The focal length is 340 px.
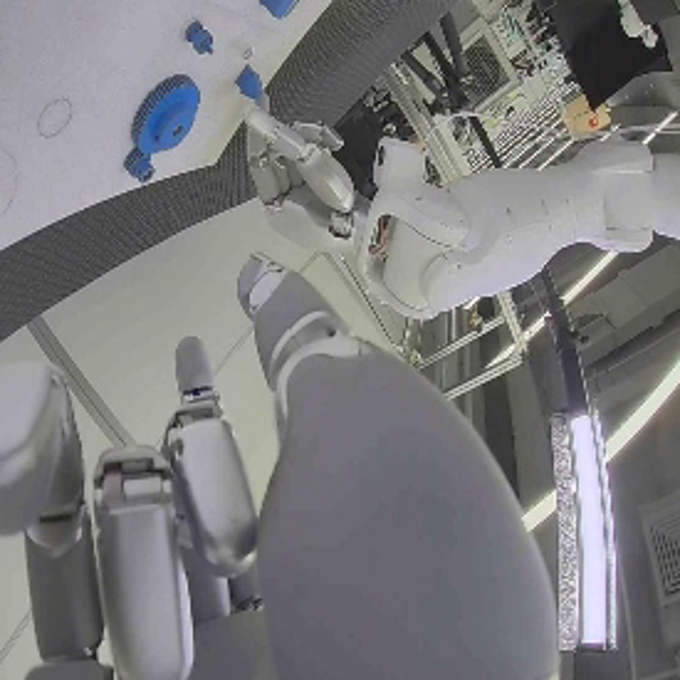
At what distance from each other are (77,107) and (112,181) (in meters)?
0.107

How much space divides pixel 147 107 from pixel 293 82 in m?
0.248

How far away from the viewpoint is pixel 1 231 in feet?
0.543

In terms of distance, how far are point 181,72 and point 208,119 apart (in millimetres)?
97

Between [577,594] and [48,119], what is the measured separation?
852 mm

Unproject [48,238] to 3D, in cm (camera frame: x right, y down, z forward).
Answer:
(-26.3, -8.9, 23.3)

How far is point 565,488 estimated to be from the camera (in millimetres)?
576

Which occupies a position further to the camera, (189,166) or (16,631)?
(16,631)

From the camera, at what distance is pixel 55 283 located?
29.6cm

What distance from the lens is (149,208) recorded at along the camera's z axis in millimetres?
379

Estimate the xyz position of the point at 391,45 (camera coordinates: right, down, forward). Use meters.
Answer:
(0.104, -0.421, 0.529)

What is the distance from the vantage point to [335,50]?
411 millimetres

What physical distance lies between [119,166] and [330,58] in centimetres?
31.0

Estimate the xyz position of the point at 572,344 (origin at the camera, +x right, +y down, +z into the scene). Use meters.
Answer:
(0.522, -0.010, 0.667)

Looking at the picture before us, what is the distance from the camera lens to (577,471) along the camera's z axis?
572mm

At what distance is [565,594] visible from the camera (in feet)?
1.582

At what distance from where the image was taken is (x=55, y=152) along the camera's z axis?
0.557ft

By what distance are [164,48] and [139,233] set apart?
0.268 meters

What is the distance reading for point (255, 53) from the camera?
287 millimetres
